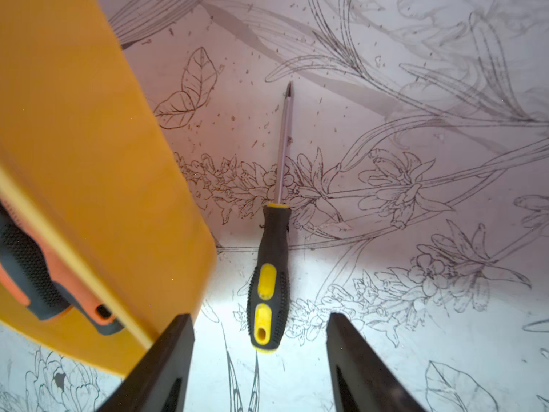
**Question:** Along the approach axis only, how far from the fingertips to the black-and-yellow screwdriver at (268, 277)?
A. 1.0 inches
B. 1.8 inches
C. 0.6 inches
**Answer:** B

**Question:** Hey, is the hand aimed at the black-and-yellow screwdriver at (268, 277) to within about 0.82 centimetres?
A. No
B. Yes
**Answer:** A

